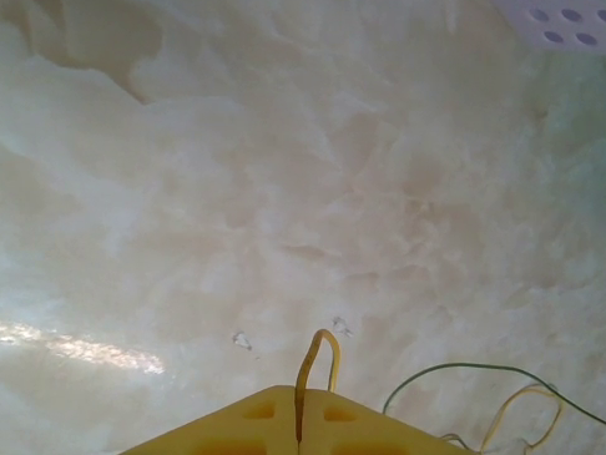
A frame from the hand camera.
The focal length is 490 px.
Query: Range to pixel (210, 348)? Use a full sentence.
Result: In camera coordinates, pixel (210, 348) has a depth of 0.20 m.
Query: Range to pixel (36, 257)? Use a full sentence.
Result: In camera coordinates, pixel (36, 257) has a depth of 0.16 m.
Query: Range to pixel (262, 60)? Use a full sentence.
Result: In camera coordinates, pixel (262, 60) has a depth of 0.18 m.
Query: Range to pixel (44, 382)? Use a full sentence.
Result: In camera coordinates, pixel (44, 382) has a depth of 0.17 m.
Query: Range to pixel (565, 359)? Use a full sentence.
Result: In camera coordinates, pixel (565, 359) has a depth of 0.37 m.
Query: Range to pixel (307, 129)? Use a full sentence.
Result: In camera coordinates, pixel (307, 129) has a depth of 0.19 m.
